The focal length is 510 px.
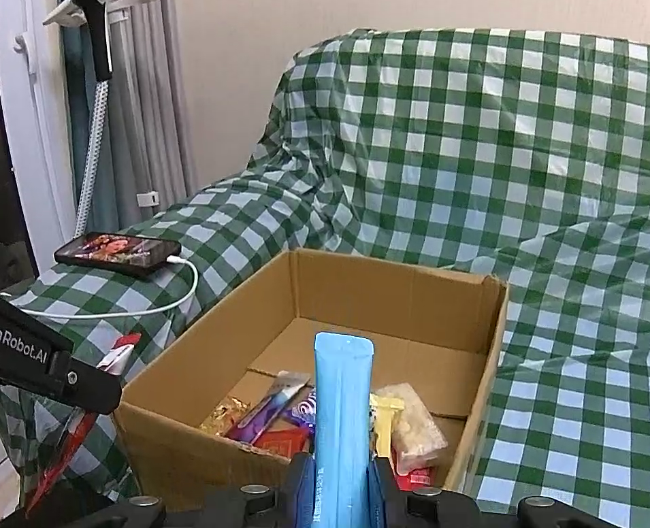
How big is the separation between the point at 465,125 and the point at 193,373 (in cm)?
58.3

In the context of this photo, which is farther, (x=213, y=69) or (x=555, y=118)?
(x=213, y=69)

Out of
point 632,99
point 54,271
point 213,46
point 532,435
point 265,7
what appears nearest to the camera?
point 532,435

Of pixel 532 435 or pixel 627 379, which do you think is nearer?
pixel 532 435

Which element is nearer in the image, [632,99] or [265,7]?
[632,99]

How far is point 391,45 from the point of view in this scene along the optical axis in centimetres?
83.1

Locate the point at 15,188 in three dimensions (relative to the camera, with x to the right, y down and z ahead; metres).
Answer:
(-0.766, -0.216, 1.094)

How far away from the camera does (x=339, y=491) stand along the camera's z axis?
0.12 meters

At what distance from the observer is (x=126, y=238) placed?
23.74 inches

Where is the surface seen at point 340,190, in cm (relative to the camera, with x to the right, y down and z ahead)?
(2.6, -12.9, 87.9)

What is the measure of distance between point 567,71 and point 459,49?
181mm

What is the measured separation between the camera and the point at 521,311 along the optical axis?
0.69m

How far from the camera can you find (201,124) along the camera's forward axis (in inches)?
48.30

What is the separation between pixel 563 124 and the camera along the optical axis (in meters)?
0.73

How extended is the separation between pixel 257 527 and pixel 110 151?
3.436 ft

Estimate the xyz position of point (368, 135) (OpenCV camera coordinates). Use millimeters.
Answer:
(73, -225, 861)

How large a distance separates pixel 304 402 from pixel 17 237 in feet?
3.46

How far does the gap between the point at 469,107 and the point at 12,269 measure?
1178mm

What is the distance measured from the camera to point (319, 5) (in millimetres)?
981

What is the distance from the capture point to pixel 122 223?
105.3 cm

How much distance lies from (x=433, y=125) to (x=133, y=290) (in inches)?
21.53

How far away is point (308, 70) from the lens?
0.89m

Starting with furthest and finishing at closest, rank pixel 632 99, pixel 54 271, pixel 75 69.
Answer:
pixel 75 69 > pixel 632 99 > pixel 54 271
